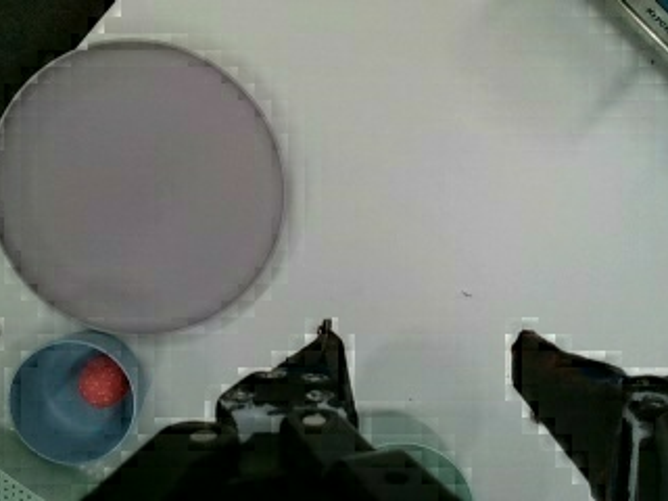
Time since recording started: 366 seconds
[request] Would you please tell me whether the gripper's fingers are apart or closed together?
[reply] The gripper's fingers are apart.
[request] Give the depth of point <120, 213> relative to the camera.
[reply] 0.492 m
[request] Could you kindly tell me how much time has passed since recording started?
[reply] 366 seconds
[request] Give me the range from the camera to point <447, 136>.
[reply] 0.518 m
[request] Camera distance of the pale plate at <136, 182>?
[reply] 0.494 m
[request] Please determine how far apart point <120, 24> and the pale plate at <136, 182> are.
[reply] 0.121 m
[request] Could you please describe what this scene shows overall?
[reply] A white surface holds a large, round, pale plate-like object, with a blue cup containing a round red item below it. Two dark gripper fingers reach in from the bottom, partly hiding a pale green round object, and the edge of a silvery object shows in the top right corner.
